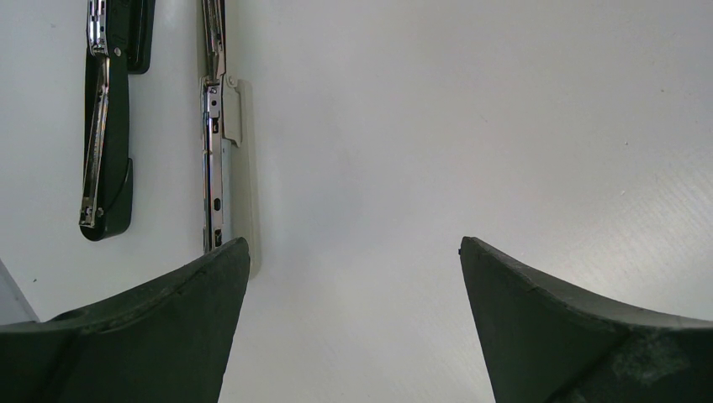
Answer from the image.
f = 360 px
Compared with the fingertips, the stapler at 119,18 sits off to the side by 6.8 inches left.
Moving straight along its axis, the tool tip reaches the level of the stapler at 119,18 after 7.6 inches.
